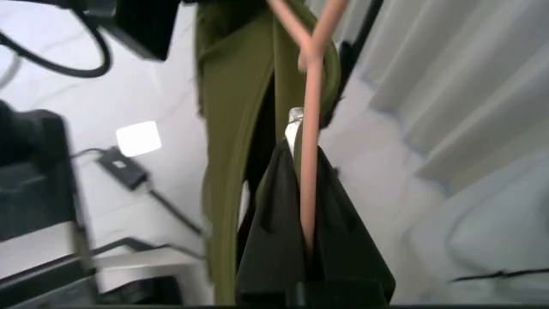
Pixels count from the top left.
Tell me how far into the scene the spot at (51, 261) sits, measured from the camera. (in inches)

14.6 inches.

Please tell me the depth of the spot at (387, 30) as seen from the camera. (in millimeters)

1279 millimeters.

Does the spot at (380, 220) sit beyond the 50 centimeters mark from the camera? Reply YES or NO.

YES.

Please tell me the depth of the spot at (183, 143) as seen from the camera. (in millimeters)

1291 millimeters.

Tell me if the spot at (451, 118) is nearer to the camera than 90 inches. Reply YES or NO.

YES.

